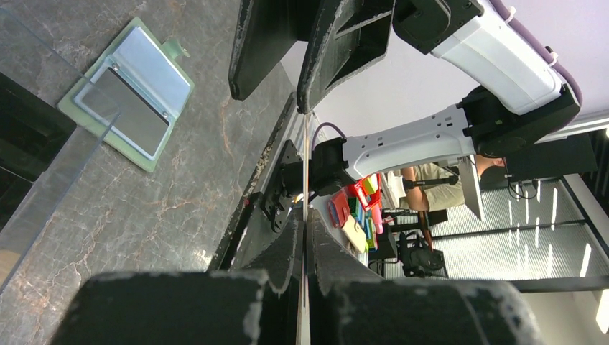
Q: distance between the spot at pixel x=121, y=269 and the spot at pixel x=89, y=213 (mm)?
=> 61
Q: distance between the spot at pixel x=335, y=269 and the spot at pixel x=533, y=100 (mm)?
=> 398
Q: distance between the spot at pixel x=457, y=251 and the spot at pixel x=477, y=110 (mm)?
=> 4371
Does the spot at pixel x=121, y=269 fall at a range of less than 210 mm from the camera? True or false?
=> false
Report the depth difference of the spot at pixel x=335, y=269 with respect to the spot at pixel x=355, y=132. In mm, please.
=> -815
